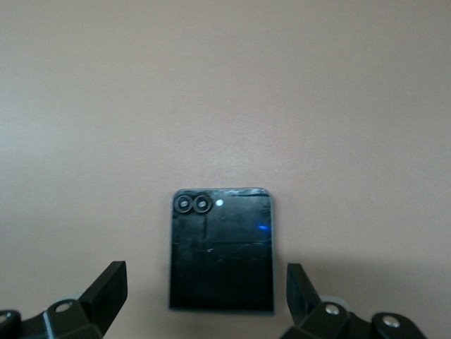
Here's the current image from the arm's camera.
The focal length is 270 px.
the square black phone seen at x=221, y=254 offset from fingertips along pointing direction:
1in
